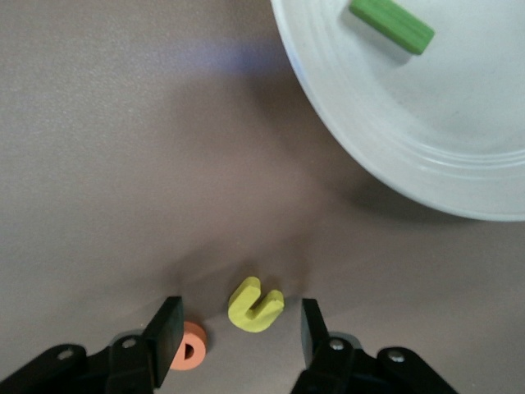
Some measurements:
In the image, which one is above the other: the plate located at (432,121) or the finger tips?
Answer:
The plate located at (432,121) appears above the finger tips in the image.
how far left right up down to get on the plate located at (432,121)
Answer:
79mm to the right and 95mm up in the tool frame.
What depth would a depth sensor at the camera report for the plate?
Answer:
129mm, roughly.
